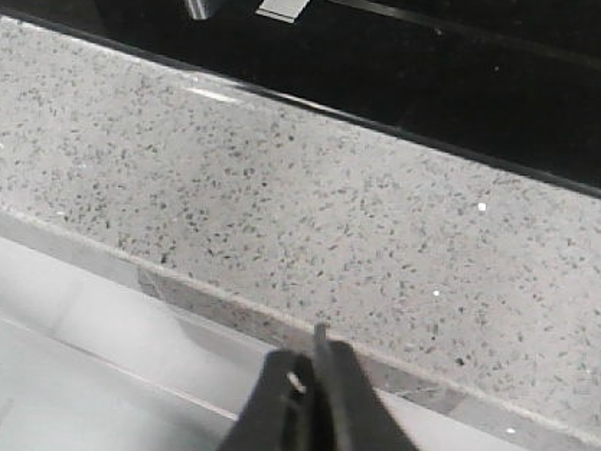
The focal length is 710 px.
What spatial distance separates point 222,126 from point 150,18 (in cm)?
6.8

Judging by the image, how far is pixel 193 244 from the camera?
10.41 inches

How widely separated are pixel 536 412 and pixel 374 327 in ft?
0.189

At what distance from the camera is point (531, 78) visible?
28.1 cm

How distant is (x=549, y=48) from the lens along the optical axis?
0.286 metres

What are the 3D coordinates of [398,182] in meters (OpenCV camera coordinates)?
(0.037, -0.016, 0.269)

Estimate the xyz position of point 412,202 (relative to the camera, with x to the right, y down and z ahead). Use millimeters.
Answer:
(42, -9, 265)

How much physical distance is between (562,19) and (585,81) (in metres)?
0.032

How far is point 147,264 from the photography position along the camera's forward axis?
0.262 metres

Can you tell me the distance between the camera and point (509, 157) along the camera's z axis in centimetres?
26.5

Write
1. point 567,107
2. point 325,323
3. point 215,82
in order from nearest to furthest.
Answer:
point 325,323, point 567,107, point 215,82

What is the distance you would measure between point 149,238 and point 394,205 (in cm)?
9.3

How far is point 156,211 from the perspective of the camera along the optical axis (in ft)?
0.892

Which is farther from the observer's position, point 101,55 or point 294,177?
point 101,55

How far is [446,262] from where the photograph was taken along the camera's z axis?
0.253 m

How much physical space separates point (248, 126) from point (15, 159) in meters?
0.095

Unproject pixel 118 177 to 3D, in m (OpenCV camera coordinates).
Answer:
(-0.072, -0.019, 0.279)

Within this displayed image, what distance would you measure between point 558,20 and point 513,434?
166 millimetres

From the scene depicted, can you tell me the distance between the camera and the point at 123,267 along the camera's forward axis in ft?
0.874

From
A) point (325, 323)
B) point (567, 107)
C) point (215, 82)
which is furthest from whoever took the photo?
point (215, 82)

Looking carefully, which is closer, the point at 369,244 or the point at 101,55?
the point at 369,244

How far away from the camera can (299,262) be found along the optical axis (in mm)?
258

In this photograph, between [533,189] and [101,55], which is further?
[101,55]
